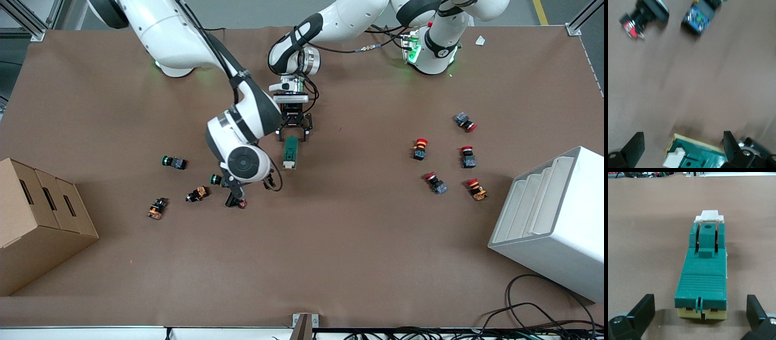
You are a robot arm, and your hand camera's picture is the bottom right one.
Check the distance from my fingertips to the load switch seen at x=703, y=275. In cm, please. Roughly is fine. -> 4 centimetres.
